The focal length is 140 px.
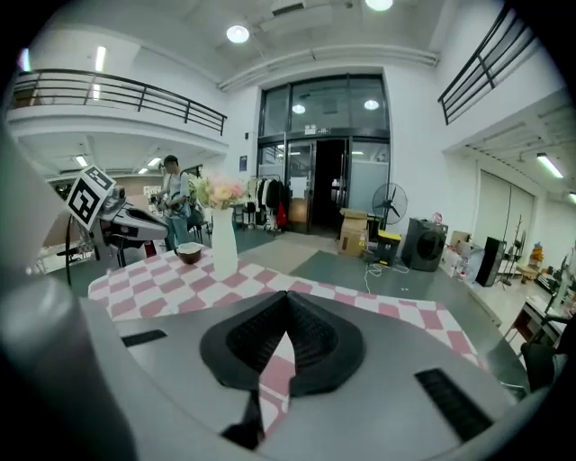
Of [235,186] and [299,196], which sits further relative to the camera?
[299,196]

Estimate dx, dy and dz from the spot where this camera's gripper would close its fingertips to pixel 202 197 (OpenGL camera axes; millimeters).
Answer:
(-253, 138, -258)

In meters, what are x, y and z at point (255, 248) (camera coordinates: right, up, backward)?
(-0.670, -0.441, -2.644)

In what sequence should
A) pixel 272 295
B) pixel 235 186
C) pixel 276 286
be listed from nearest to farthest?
pixel 272 295 < pixel 235 186 < pixel 276 286

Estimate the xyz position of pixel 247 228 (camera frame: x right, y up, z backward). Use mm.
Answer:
(-1226, -71, -3985)

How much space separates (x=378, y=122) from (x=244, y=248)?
4148mm

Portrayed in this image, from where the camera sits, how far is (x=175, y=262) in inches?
19.26

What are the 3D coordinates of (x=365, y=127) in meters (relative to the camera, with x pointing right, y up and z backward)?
(1.787, 2.289, -2.516)

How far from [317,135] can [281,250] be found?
2.86 m

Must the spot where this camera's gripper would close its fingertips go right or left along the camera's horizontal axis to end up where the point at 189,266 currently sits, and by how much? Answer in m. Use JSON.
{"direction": "left", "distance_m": 0.407}

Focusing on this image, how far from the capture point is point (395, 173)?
225.7cm

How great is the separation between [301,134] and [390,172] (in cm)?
229.8

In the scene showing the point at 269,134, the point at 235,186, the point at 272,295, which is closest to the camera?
the point at 272,295

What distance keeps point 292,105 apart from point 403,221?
4.06m

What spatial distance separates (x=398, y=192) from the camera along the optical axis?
2.20 metres

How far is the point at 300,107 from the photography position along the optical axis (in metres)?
3.05

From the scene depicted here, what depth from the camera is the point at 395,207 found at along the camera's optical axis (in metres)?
2.25

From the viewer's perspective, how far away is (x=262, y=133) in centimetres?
358.2

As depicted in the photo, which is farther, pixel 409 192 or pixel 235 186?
pixel 409 192

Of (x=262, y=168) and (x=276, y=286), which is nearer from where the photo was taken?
(x=276, y=286)

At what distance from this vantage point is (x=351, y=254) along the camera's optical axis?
2433 millimetres

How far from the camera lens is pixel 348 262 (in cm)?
220.0

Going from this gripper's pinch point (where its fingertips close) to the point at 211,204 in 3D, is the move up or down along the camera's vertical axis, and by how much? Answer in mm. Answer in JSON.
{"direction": "up", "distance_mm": 116}

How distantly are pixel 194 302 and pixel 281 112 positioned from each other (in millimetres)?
4556

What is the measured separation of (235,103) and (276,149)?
2209mm

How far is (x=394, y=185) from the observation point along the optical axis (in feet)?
7.25

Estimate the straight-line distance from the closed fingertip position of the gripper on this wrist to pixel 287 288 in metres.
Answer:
0.34
